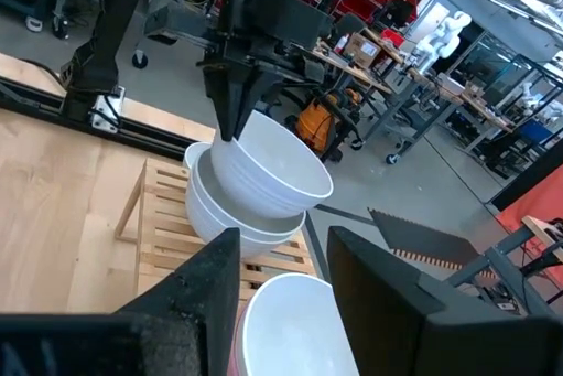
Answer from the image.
- How far is the white bowl at column 292, row 342 from where the picture was taken (cm)? Reply in plain English.
- It's 34.2cm away.
- Distance and direction, both horizontal and vertical, from the gripper's aim to the white bowl at column 292, row 342 (cm)? Reply in plain English.
- About 3.1cm right and 21.1cm down.
